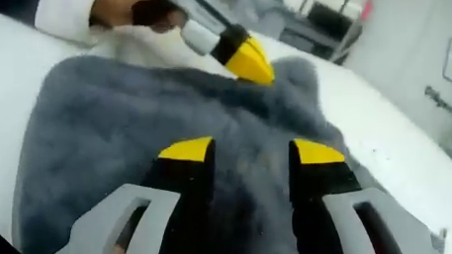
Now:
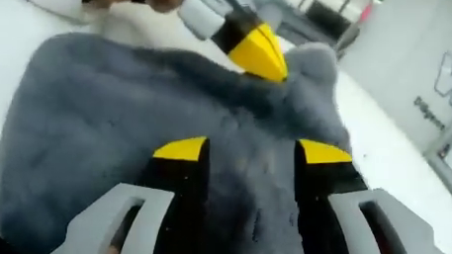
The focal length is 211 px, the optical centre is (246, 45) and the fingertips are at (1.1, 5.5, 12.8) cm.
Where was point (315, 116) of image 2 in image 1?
[304, 118]
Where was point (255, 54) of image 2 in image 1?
[247, 64]
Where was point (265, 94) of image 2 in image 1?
[260, 97]
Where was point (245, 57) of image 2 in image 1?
[239, 67]
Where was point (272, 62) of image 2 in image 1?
[262, 70]
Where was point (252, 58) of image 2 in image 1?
[245, 67]
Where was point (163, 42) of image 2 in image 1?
[166, 58]
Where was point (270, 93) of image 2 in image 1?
[264, 96]
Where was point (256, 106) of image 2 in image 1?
[254, 108]
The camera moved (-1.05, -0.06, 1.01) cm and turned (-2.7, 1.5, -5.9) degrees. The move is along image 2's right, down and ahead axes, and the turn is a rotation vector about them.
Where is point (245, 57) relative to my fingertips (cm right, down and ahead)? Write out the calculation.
Same point in image 1: (239, 67)
Lens distortion: small
With the camera's turn undone = (239, 67) rotated by (2.7, -1.5, 5.9) degrees = (232, 56)
Shift in x = 232 - 245 = -13 px
Pixels from centre = 232 - 246 = -14 px
Depth = (focal length · move right - pixels from centre · move ahead) / shift = (211 · (-1.05) - (-14) · 1.01) / (-13) = (-221.55 - (-14.14)) / (-13) = -207.41 / (-13) = 16.0 cm
Right of the camera = (x - centre x) · depth / focal length = (245 - 246) · 16.0 / 211 = -0.1 cm
Down from the camera = (y - centre y) · depth / focal length = (57 - 45) · 16.0 / 211 = 0.9 cm
Offset = (right, down, depth) - fingertips = (-0.1, 0.9, 16.0) - (1.1, 5.5, 12.8) = (-1.2, -4.6, 3.2) cm
Is that point where the fingertips would close? no
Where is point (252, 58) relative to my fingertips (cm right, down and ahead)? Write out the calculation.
Same point in image 1: (245, 67)
Lens distortion: small
With the camera's turn undone = (245, 67) rotated by (2.7, -1.5, 5.9) degrees = (238, 57)
Shift in x = 238 - 252 = -14 px
Pixels from centre = 238 - 246 = -8 px
Depth = (focal length · move right - pixels from centre · move ahead) / shift = (211 · (-1.05) - (-8) · 1.01) / (-14) = (-221.55 - (-8.08)) / (-14) = -213.47 / (-14) = 15.2 cm
Right of the camera = (x - centre x) · depth / focal length = (252 - 246) · 15.2 / 211 = 0.4 cm
Down from the camera = (y - centre y) · depth / focal length = (58 - 45) · 15.2 / 211 = 0.9 cm
Offset = (right, down, depth) - fingertips = (0.4, 0.9, 15.2) - (1.1, 5.5, 12.8) = (-0.7, -4.6, 2.4) cm
Is that point where the fingertips would close? no
